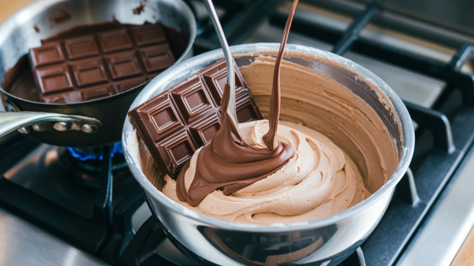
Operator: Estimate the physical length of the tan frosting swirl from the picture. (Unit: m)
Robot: about 0.139 m
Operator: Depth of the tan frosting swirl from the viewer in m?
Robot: about 0.430 m
